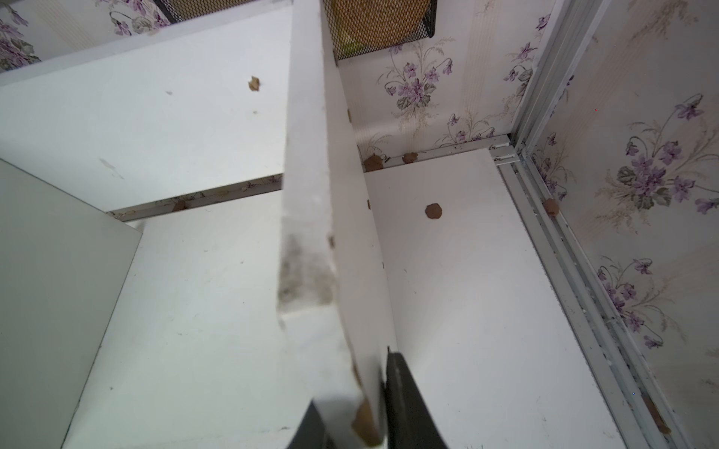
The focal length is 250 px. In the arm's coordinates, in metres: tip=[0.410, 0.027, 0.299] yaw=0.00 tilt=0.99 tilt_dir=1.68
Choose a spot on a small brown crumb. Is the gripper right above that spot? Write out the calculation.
Small brown crumb: at (433, 211)
Spot straight below the gripper: (362, 367)
Offset right in the picture ~ 0.079 m
Offset up in the picture ~ 0.241 m
Picture right, in the arm's axes = (cos(yaw), sin(yaw)) = (cos(0.00), sin(0.00)) = (1.000, 0.000)
Picture up, in the arm's axes = (-sin(yaw), cos(yaw)) = (0.000, 1.000)
Move = offset right * picture right + offset up * picture up = 0.079 * (1.000, 0.000) + 0.241 * (0.000, 1.000) = (0.079, 0.241) m
Target = tip + move = (0.410, 0.027) + (0.079, 0.241) = (0.489, 0.268) m
Length of the move = sqrt(0.079**2 + 0.241**2) = 0.254 m
Lined up (within 0.02 m)? 0.254 >= 0.02, so no
